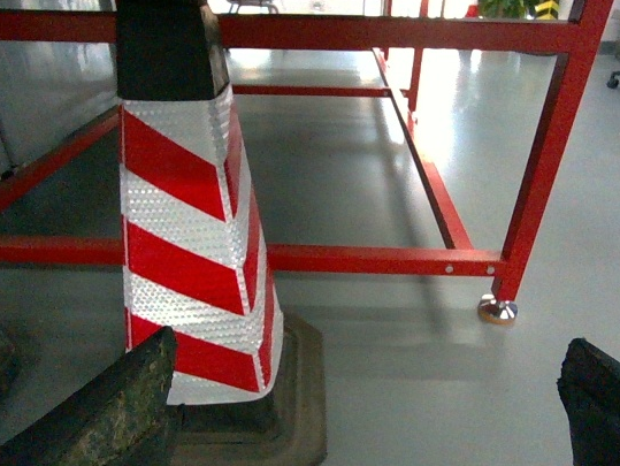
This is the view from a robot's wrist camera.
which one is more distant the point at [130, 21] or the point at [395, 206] The point at [395, 206]
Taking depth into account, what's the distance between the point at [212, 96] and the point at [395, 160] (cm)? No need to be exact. Approx. 133 cm
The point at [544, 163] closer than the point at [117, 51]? No
